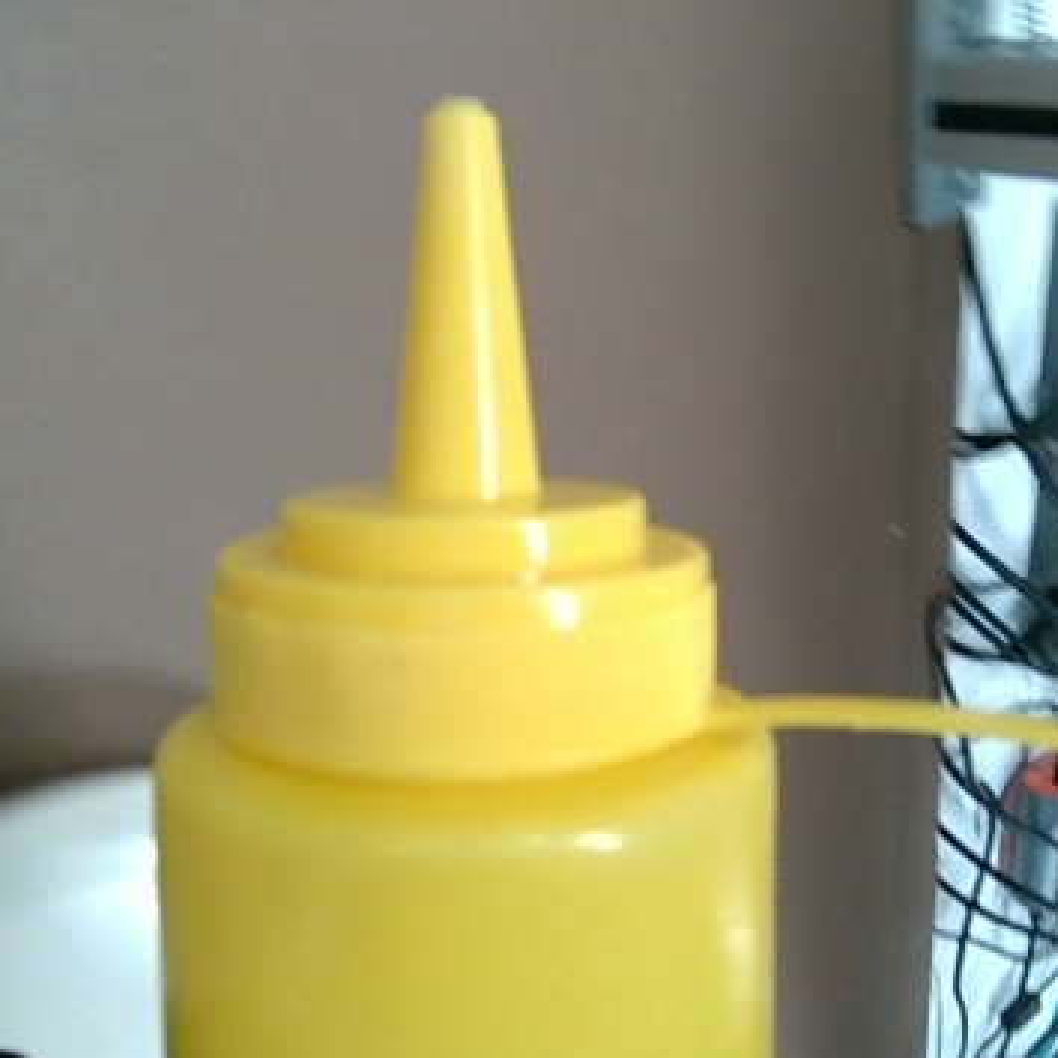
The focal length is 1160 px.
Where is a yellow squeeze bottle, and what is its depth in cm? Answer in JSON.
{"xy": [467, 826], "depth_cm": 8.0}
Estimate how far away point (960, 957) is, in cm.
69.9
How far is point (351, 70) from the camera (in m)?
0.277
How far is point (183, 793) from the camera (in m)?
0.086
